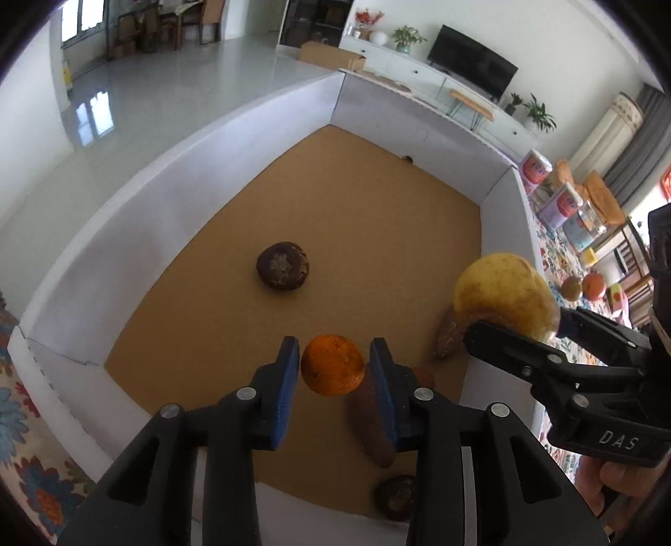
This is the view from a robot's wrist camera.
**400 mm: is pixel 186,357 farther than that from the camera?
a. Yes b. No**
b. No

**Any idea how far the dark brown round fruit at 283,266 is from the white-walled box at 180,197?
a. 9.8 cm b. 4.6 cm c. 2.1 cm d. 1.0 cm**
a. 9.8 cm

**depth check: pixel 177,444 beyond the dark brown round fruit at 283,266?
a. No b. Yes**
a. No

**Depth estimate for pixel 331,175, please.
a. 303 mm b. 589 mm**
a. 303 mm

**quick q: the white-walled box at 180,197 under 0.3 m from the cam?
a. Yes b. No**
a. Yes

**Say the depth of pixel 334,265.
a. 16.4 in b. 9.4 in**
b. 9.4 in

